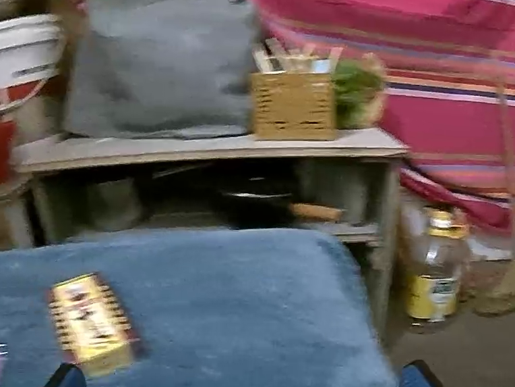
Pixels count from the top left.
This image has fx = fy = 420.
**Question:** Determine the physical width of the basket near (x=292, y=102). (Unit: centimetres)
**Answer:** 15.0 centimetres

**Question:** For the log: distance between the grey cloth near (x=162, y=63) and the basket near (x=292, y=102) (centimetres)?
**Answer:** 27.0 centimetres

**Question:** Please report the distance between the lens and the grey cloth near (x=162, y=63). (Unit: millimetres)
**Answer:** 755 millimetres

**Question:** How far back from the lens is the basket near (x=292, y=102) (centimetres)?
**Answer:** 73.5 centimetres

